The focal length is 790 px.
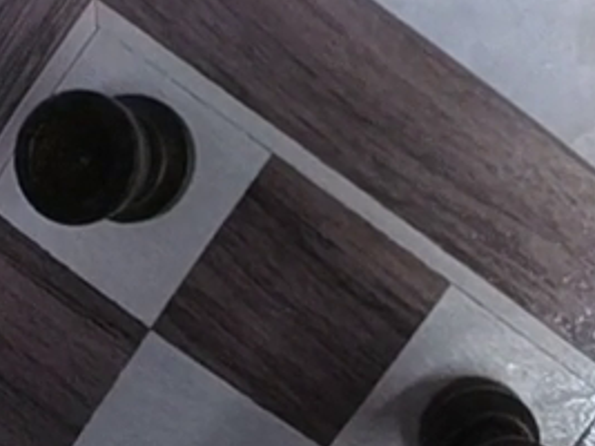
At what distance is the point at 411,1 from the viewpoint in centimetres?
13.0

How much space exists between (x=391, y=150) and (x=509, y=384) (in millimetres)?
38

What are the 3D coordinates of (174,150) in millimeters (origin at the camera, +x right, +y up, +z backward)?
(-16, 9, -101)

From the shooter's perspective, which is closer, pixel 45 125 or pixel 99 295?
pixel 45 125

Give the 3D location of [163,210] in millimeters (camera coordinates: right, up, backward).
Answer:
(-18, 2, -106)

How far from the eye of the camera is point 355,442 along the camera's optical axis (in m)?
0.110

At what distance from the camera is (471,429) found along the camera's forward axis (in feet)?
0.329

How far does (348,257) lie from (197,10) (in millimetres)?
40

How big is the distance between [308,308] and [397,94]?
0.032m

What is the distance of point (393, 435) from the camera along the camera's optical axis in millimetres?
110

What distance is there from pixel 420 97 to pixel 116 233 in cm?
4.6

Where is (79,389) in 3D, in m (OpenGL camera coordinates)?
(-0.032, -0.024, -0.110)

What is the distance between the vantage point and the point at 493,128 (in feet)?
0.351

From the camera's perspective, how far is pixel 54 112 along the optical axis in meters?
0.077

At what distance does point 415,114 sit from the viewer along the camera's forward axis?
10.7 cm

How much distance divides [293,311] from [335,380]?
0.012 meters

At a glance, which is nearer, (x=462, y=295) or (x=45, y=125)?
(x=45, y=125)

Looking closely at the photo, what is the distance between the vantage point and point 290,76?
0.107 metres

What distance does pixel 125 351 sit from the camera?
0.109m

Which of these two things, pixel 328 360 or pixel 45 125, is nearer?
pixel 45 125

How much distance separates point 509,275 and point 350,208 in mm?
24
